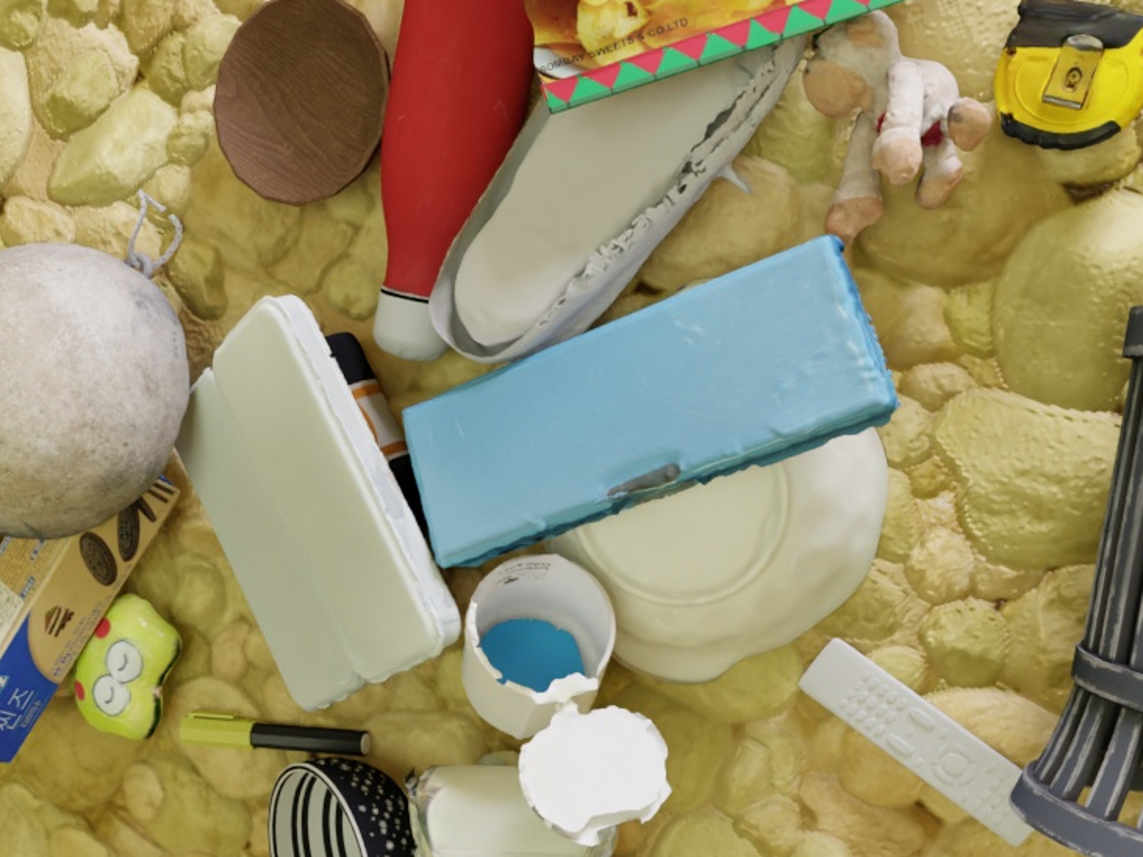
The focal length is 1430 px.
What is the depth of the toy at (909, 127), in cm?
66.9
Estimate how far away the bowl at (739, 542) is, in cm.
73.6
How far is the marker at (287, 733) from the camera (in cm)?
87.9
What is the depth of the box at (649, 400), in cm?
69.6
